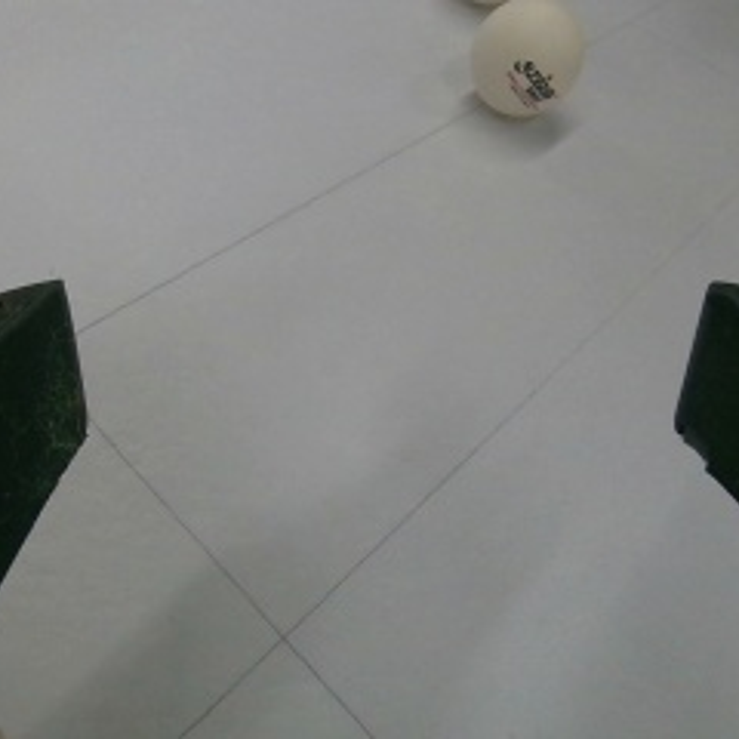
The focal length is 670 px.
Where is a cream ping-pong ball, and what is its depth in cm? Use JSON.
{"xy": [528, 53], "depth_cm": 22.6}
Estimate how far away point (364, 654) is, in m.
0.133
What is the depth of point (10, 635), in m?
0.127
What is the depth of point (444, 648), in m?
0.136
